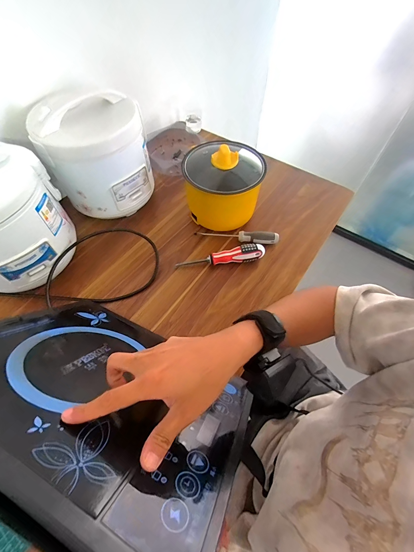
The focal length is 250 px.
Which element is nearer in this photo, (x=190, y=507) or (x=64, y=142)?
(x=190, y=507)

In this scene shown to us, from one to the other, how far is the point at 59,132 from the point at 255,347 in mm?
505

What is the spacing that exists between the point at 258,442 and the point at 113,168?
23.78 inches

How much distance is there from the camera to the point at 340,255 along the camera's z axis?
151.3 cm

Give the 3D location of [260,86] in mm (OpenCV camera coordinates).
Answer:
(228, -806, 1065)

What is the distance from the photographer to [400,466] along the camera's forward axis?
214 mm

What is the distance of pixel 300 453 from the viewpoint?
1.196 ft

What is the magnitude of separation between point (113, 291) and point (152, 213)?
0.23 meters

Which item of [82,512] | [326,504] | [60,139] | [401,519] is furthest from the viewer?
[60,139]

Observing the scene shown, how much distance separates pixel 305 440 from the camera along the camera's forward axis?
37.4 cm

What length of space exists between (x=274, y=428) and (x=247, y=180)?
0.53 meters

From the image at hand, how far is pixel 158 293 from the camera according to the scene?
0.51 metres

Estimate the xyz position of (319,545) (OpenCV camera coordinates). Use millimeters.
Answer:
(106, 253, 236)

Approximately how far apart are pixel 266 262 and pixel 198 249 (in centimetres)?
15.2

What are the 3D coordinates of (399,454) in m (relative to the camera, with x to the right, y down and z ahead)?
(0.169, 0.157, 0.221)

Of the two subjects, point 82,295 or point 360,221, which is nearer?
point 82,295

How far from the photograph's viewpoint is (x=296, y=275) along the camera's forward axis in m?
0.54

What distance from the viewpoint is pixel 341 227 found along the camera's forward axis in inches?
61.54

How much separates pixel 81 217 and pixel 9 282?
0.690 ft

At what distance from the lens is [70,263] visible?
1.727ft

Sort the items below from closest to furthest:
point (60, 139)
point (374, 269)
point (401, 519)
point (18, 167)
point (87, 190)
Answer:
point (401, 519) < point (18, 167) < point (60, 139) < point (87, 190) < point (374, 269)

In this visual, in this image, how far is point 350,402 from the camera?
0.36 metres
